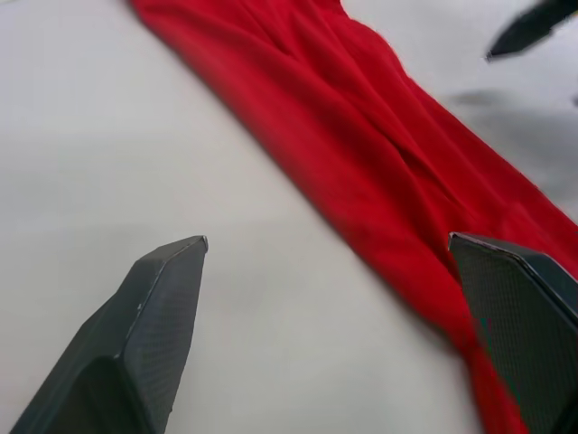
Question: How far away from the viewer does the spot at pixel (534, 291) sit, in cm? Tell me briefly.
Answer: The estimated depth of the spot at pixel (534, 291) from the camera is 6.4 centimetres.

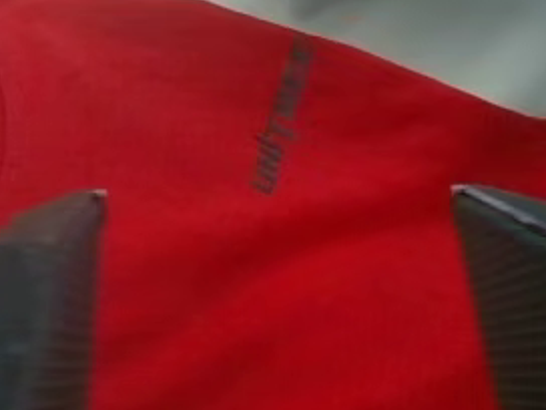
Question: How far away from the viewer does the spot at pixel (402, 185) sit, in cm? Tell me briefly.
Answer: The estimated depth of the spot at pixel (402, 185) from the camera is 17.4 centimetres.

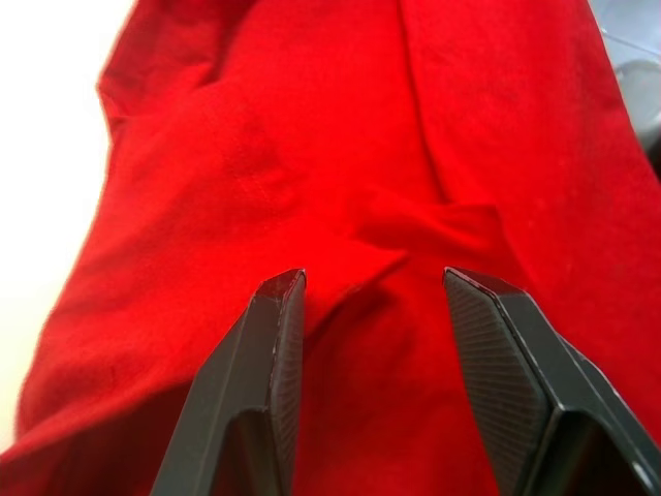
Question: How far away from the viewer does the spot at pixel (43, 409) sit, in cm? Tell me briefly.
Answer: The estimated depth of the spot at pixel (43, 409) from the camera is 9.7 centimetres.

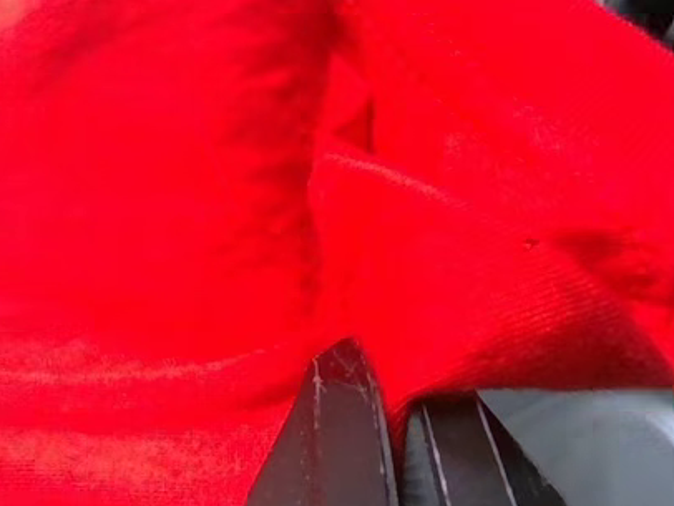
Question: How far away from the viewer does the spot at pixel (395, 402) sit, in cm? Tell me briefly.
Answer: The estimated depth of the spot at pixel (395, 402) from the camera is 7.0 centimetres.

